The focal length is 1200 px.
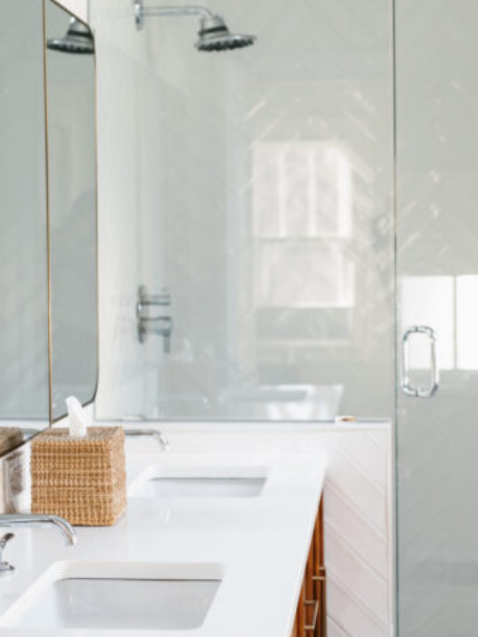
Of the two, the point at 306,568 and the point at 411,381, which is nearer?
the point at 306,568

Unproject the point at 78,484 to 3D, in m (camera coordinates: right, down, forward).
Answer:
(-0.29, 0.30, 2.16)

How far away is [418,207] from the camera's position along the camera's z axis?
294 cm

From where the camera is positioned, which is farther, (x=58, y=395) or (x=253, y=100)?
(x=253, y=100)

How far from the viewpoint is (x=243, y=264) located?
9.77ft

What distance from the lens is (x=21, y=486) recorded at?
7.39 ft

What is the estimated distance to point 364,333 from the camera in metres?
2.96

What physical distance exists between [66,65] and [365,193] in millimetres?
806

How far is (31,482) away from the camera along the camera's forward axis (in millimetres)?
2182

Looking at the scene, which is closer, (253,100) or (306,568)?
(306,568)

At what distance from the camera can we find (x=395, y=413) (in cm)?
293

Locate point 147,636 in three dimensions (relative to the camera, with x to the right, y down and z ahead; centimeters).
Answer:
(-12, 40, 151)

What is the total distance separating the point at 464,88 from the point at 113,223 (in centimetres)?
94

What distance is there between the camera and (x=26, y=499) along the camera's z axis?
7.41ft

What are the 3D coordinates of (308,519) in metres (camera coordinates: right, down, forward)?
(0.13, 0.36, 2.17)

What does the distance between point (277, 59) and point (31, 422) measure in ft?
3.85

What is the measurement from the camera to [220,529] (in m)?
2.11

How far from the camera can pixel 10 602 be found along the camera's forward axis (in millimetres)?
1696

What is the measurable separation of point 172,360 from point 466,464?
785mm

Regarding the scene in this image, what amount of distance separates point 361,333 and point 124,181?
70cm

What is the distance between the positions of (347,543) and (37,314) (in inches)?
36.5
